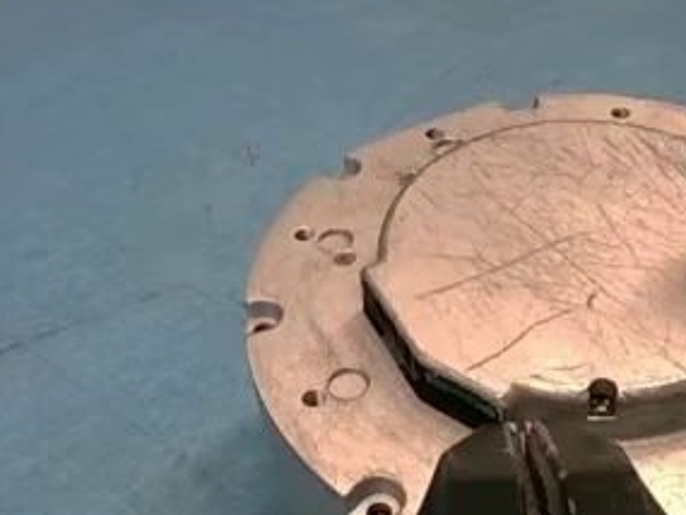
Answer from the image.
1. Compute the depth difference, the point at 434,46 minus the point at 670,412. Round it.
It's 22 cm farther away.
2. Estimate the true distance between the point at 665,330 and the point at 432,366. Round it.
Estimated: 3 cm.
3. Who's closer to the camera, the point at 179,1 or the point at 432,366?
The point at 432,366 is closer.
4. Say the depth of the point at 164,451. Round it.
16 cm from the camera.
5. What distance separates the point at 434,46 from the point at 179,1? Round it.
Looks like 10 cm.
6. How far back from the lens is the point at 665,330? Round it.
About 11 cm from the camera.
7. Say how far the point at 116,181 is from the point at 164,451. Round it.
Roughly 10 cm in a straight line.
